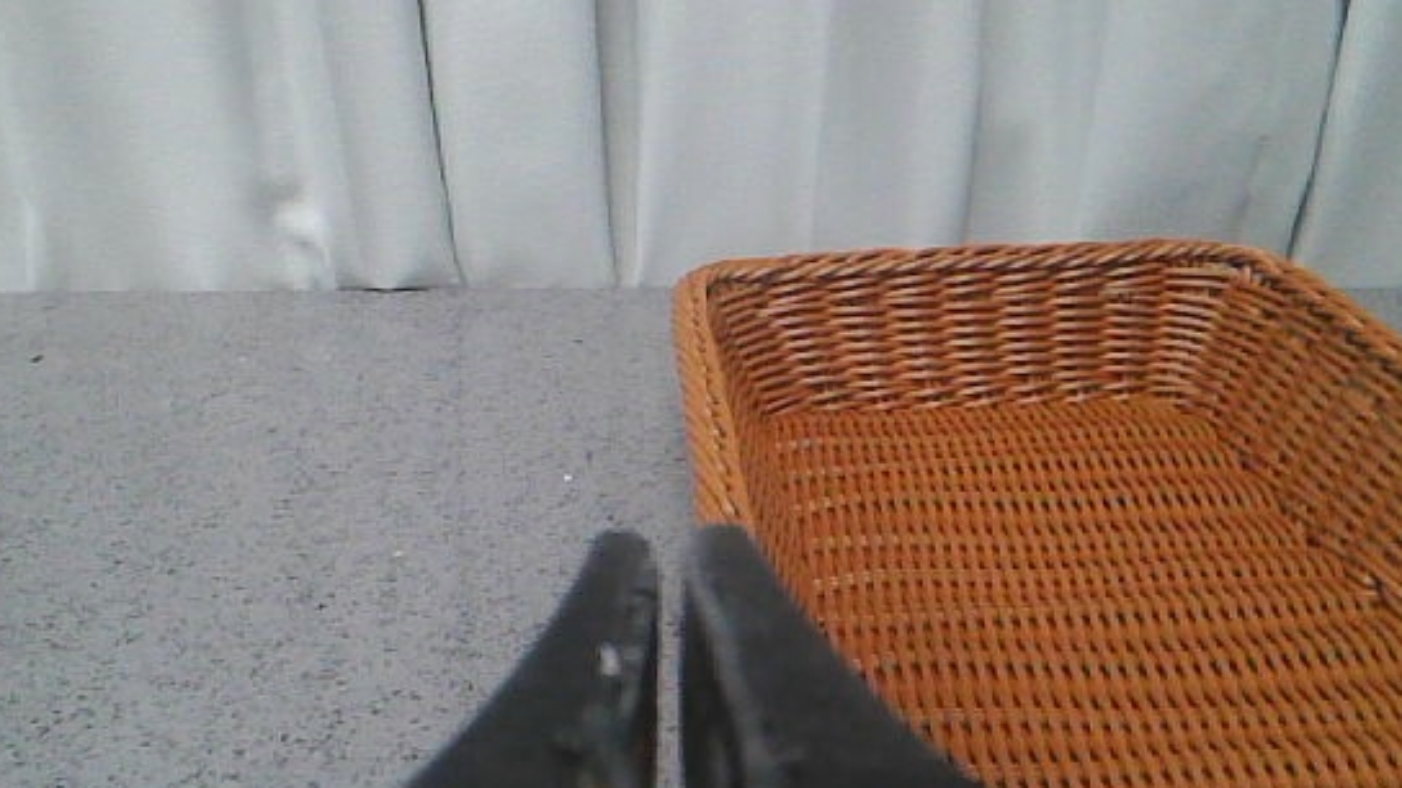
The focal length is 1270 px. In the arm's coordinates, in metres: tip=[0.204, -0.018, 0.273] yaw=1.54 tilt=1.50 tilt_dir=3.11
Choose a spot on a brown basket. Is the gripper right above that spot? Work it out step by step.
Brown basket: pixel (1027, 529)
Going straight down, the gripper lands: below the image
Offset right in the image: about 0.130 m
Offset up in the image: about 0.263 m
Image right, in the arm's axes = (cos(yaw), sin(yaw)) = (cos(1.54), sin(1.54)) = (0.031, 1.000)
Image up, in the arm's axes = (-sin(yaw), cos(yaw)) = (-1.000, 0.031)
Move = offset right * image right + offset up * image up = 0.130 * (0.031, 1.000) + 0.263 * (-1.000, 0.031) = (-0.259, 0.138) m
Goal = tip + move = (0.204, -0.018) + (-0.259, 0.138) = (-0.055, 0.120) m
Length of the move = sqrt((-0.259)^2 + 0.138^2) = 0.293 m
Lined up (within 0.02 m)? 0.293 >= 0.02, so no
